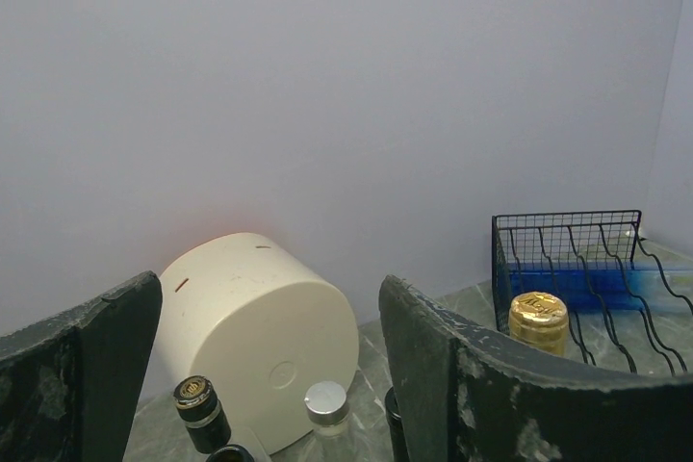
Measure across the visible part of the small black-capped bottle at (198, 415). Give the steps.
Physical size ≈ 2.7 cm
Opposite edges: (184, 422), (220, 406)
Size in pixels = √((220 - 184)² + (422 - 406)²) = 39 px
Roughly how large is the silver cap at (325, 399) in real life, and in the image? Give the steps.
Physical size ≈ 3.2 cm
Opposite edges: (322, 382), (330, 425)
Size in pixels = √((330 - 322)² + (425 - 382)²) = 44 px
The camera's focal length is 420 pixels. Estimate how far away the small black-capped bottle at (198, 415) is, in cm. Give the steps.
Distance = focal length · physical size / size in pixels = 420 · 2.7 / 39 = 29.1 cm
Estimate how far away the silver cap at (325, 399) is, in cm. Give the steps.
Distance = focal length · physical size / size in pixels = 420 · 3.2 / 44 = 30.5 cm
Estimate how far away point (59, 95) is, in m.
0.50
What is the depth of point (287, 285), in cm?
45.2
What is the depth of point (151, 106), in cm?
53.2
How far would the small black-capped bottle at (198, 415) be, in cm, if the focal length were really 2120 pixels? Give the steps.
Distance = focal length · physical size / size in pixels = 2120 · 2.7 / 39 = 146.8 cm
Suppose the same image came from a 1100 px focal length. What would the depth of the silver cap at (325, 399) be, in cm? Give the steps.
Distance = focal length · physical size / size in pixels = 1100 · 3.2 / 44 = 80.0 cm
